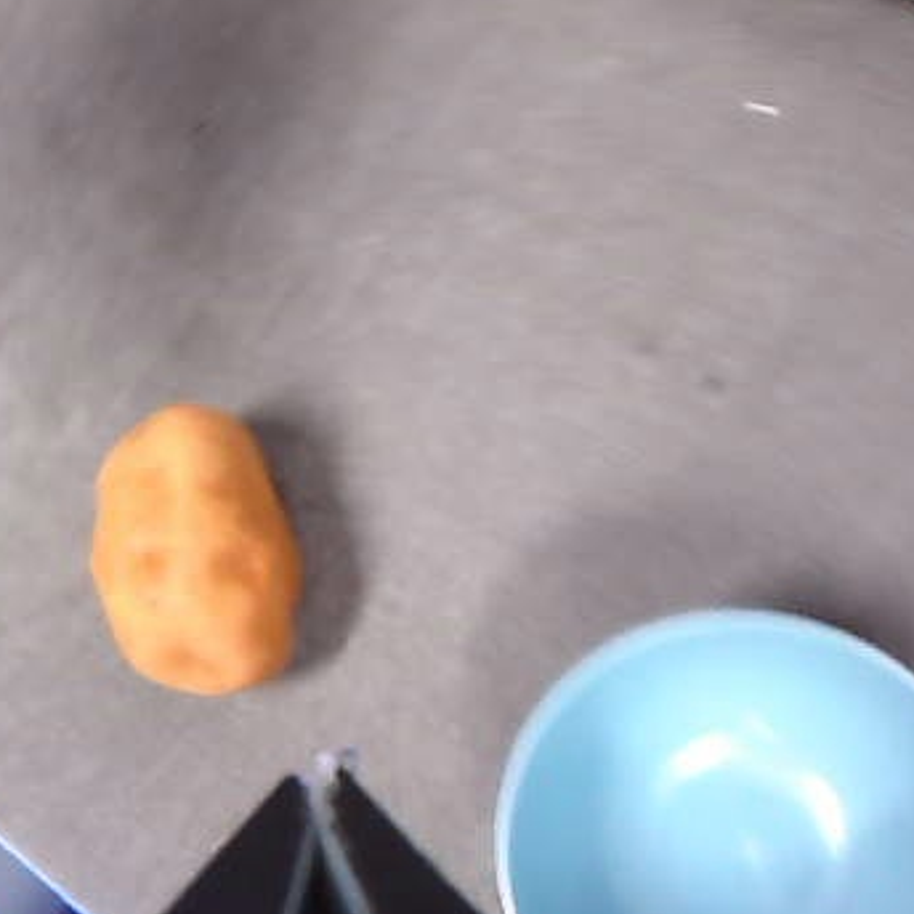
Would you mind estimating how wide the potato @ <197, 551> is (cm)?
Probably around 6.5cm.
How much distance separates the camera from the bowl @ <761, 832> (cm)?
Roughly 34.5cm from the viewpoint.
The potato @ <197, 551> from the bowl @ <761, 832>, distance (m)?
Around 0.183m, point to point.
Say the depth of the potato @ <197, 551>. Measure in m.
I'd estimate 0.361m.
